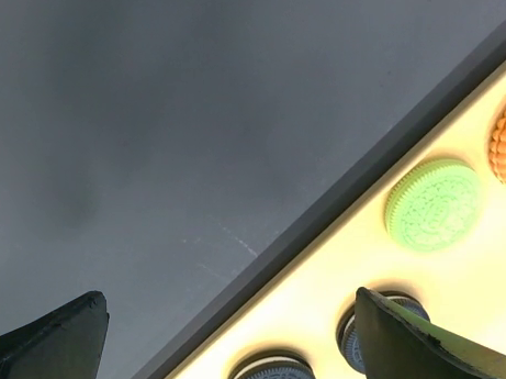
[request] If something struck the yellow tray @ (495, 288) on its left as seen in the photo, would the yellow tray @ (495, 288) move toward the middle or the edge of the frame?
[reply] the edge
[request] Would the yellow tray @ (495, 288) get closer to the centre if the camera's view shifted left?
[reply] no
